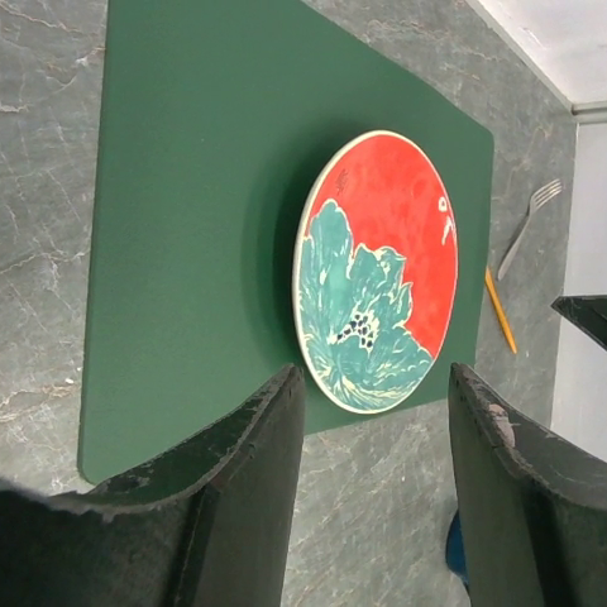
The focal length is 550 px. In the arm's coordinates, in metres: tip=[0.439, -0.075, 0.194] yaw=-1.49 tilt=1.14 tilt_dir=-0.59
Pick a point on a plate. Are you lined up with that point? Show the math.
Plate: at (374, 277)
Spot straight below the gripper: (64, 326)
Gap right in the picture ≈ 0.235 m
Gap up in the picture ≈ 0.014 m
Picture right, in the arm's axes = (cos(yaw), sin(yaw)) = (cos(-1.49), sin(-1.49)) = (0.081, -0.997)
Picture up, in the arm's axes = (-sin(yaw), cos(yaw)) = (0.997, 0.081)
Move = gap right · picture right + gap up · picture up = 0.235 · (0.081, -0.997) + 0.014 · (0.997, 0.081) = (0.033, -0.233) m
Target = tip + move = (0.439, -0.075) + (0.033, -0.233) = (0.472, -0.308) m
Length of the move = √(0.033² + (-0.233)²) = 0.235 m
Lined up (within 0.02 m)? 0.235 ≥ 0.02, so no
